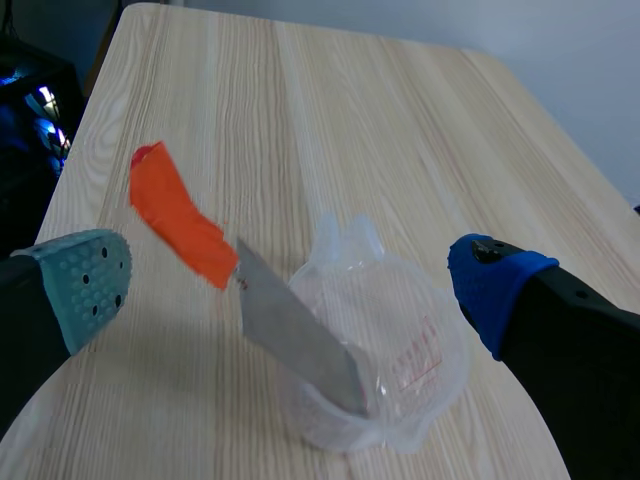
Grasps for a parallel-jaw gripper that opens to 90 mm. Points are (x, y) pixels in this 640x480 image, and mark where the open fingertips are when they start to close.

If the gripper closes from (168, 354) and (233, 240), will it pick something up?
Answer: No

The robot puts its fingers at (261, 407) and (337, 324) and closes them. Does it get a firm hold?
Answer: Yes

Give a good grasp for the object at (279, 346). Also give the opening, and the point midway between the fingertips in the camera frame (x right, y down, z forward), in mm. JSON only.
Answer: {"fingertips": [[248, 393], [322, 315]], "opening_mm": 56, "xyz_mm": [-19, 57, 196]}

